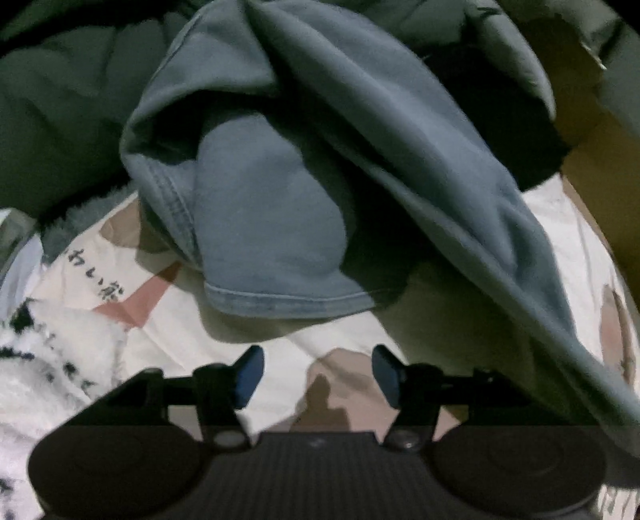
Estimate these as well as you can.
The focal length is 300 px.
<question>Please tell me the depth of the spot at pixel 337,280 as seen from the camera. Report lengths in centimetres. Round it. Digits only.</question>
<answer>22</answer>
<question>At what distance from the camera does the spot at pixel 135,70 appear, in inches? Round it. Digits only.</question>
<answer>7</answer>
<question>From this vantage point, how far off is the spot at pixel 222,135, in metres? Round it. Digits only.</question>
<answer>0.16</answer>
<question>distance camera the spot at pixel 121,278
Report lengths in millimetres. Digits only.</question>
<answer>219</answer>
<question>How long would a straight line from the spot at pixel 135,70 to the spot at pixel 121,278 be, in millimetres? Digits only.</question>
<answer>189</answer>
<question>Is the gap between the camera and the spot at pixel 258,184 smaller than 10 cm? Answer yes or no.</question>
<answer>No.</answer>
